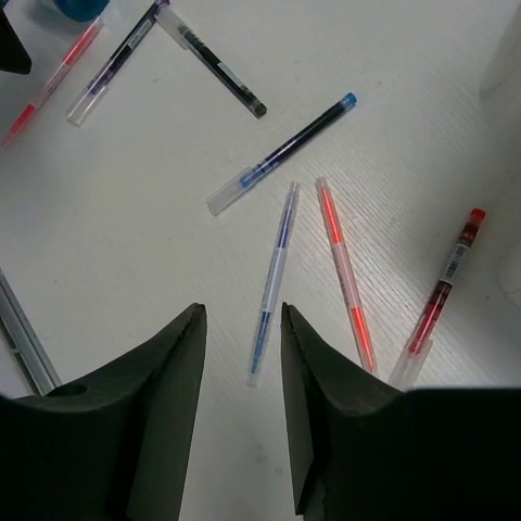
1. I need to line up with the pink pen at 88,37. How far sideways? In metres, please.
Left 0.154 m.
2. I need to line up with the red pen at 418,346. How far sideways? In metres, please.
Right 0.113 m.
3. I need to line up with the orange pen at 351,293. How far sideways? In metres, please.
Right 0.069 m.
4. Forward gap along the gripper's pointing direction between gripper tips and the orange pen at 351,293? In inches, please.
Approx. 3.7 in.
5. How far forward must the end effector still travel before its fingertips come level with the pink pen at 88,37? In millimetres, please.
Approx. 324 mm.
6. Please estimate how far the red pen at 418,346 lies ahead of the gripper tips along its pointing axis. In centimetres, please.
Approx. 5.9 cm.
